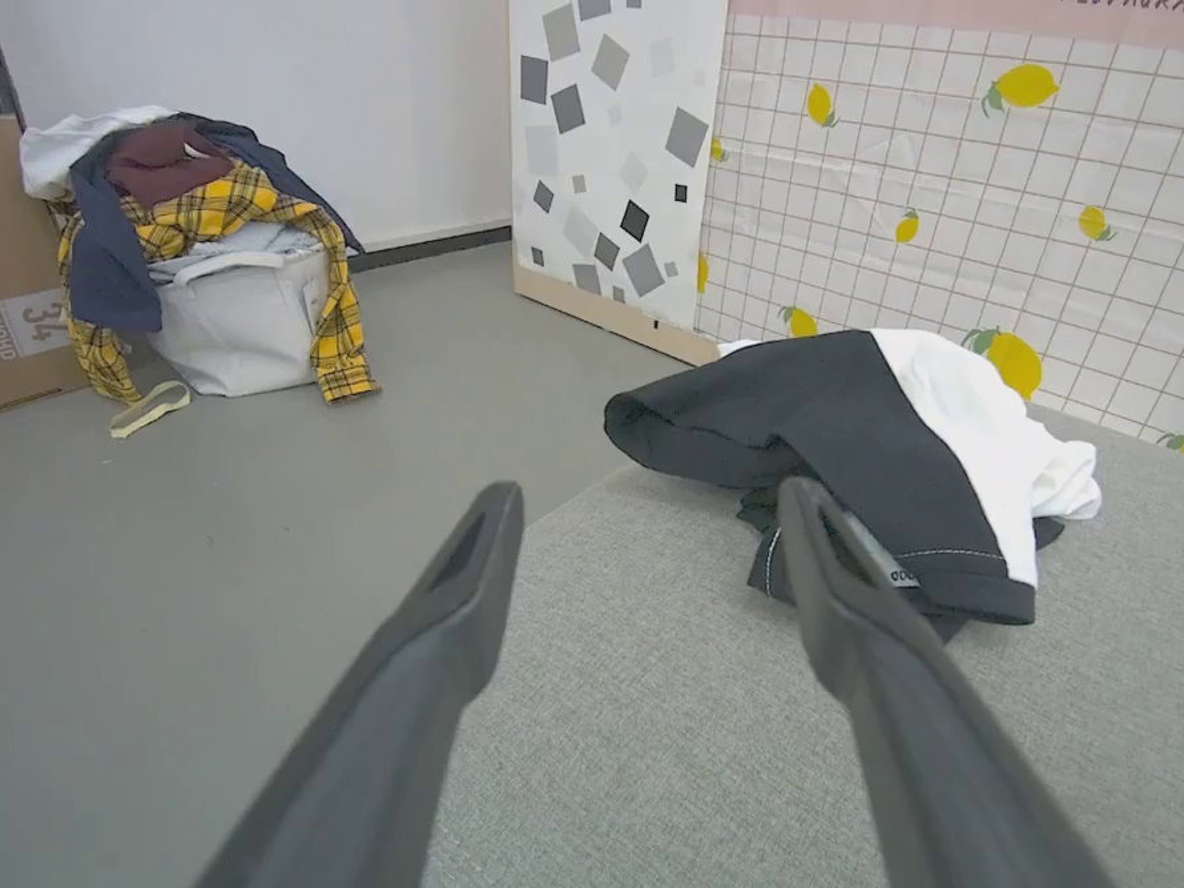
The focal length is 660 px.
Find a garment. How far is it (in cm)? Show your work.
Position in the image: (162, 161)
Edge pixels: (109, 181), (209, 141)
Apparent size = √((209 - 109)² + (181 - 141)²) = 108 px
True size ≈ 15.1 cm
Distance from the camera = focal length × true size / apparent size = 660 × 15.1 / 108 = 92.3 cm
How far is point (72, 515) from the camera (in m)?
0.863
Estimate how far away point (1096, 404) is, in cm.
86.2
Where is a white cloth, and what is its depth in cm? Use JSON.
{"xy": [49, 148], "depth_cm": 89.4}
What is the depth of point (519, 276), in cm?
154.5
